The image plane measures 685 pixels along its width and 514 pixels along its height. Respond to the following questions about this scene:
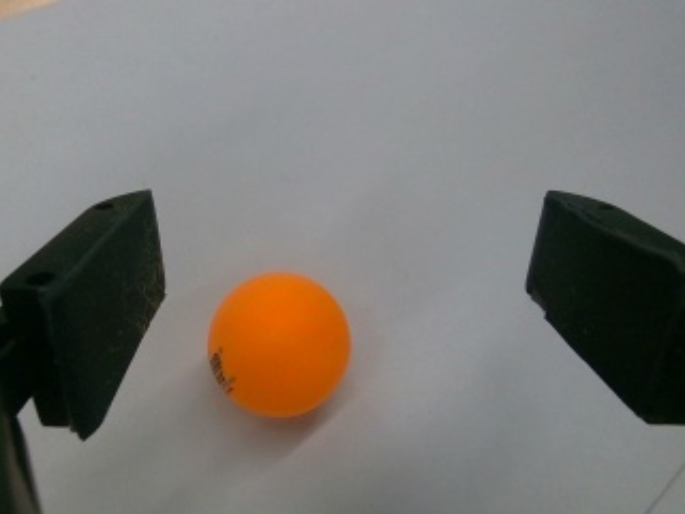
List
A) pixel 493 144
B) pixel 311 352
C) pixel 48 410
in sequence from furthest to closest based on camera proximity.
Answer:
pixel 493 144 > pixel 311 352 > pixel 48 410

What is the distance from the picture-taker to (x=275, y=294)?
121mm

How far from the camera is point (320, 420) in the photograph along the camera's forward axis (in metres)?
0.143

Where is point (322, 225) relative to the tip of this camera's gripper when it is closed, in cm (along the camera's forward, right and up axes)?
(6.7, -0.6, 0.7)

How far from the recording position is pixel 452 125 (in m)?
0.210

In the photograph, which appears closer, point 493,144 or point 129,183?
point 129,183

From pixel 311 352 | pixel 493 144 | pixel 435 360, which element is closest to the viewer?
pixel 311 352

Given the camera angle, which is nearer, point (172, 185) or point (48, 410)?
point (48, 410)

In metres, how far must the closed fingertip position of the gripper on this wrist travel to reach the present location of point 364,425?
0.068

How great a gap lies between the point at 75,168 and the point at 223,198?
0.184 ft

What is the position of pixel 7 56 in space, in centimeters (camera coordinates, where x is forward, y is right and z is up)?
(18.6, -14.1, 8.4)

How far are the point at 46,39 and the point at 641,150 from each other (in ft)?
0.897

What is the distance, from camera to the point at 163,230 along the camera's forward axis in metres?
0.162

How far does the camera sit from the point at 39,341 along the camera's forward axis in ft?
0.210

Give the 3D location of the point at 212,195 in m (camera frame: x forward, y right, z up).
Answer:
(0.172, -0.049, 0.023)

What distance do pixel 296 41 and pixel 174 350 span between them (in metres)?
0.153

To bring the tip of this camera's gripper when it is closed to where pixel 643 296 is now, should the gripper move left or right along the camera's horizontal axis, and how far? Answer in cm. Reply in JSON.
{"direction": "right", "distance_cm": 4.9}

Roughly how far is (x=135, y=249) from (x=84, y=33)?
165mm

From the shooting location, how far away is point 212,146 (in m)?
0.182

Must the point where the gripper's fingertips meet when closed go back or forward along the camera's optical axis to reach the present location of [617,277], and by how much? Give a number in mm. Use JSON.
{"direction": "back", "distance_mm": 27}

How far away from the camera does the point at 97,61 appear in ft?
0.631

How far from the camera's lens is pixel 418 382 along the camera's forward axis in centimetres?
15.4

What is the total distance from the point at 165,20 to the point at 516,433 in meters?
0.223

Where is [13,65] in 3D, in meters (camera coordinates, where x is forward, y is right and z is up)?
(0.185, -0.137, 0.080)

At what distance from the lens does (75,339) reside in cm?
6.8

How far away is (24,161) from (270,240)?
3.80 inches
